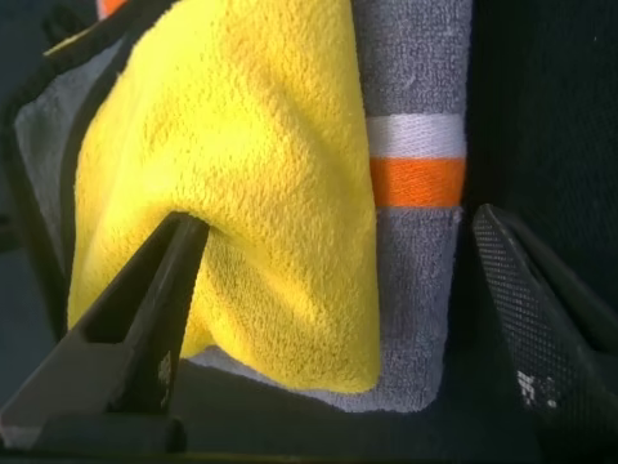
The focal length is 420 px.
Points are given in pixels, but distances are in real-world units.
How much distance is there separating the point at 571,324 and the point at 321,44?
9.5 cm

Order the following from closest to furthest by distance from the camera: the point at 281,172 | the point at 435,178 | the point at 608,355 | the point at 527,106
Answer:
the point at 608,355
the point at 281,172
the point at 435,178
the point at 527,106

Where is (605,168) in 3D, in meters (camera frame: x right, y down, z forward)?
(0.113, -0.024, 0.159)

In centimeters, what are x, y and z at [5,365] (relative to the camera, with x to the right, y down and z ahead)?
(-24.9, 10.9, 33.6)

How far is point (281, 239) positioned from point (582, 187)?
0.405 ft

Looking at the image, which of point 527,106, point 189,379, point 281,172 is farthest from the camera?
point 189,379

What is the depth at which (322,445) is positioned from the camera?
0.735 feet

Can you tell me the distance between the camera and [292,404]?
228 millimetres

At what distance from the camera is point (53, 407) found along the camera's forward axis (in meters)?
0.066

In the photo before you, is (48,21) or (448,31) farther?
(48,21)

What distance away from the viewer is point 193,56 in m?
0.121

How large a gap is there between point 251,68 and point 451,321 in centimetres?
13.6

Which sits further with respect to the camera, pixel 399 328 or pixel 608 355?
pixel 399 328

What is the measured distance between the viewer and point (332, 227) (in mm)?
124

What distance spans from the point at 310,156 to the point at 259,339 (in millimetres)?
61

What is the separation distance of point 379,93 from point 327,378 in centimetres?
9.3

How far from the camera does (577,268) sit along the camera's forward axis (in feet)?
0.547

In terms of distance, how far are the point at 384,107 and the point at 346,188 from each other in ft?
0.101

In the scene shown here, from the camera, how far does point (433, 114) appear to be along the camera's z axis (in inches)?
5.34

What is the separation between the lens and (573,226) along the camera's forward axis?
0.543 feet

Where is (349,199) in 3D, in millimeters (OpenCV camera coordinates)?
(12, -10, 129)

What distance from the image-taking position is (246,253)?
12.8cm

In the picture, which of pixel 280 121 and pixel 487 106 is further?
pixel 487 106
